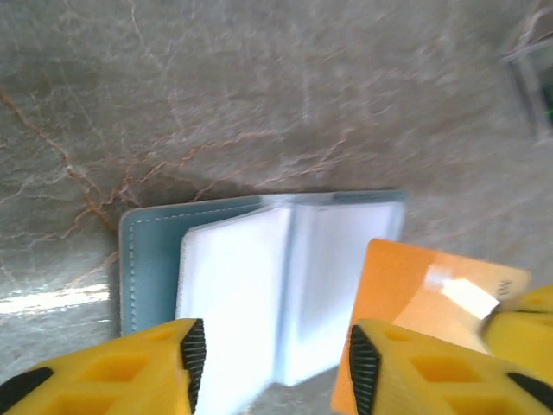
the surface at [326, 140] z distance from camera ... 16 cm
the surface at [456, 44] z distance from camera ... 19 cm
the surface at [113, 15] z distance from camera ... 10 cm
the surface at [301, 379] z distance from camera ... 18 cm
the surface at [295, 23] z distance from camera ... 13 cm
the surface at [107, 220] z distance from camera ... 12 cm
